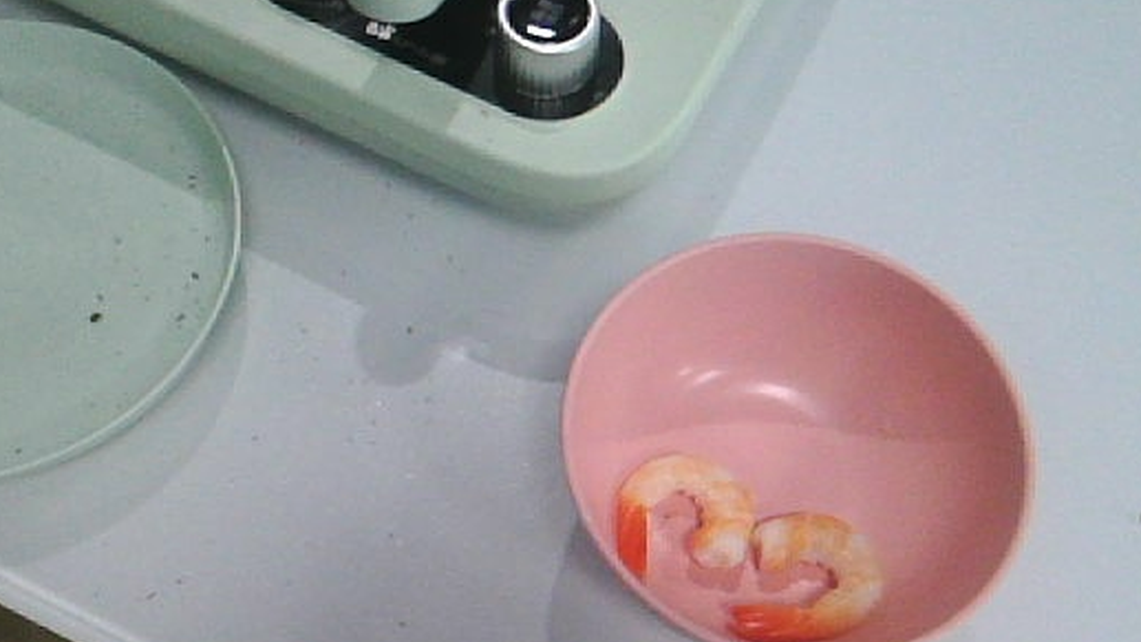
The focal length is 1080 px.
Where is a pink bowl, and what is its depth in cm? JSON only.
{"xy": [793, 360], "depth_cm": 36.1}
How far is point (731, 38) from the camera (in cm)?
36.5
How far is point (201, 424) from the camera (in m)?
0.37
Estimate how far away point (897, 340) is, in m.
0.34
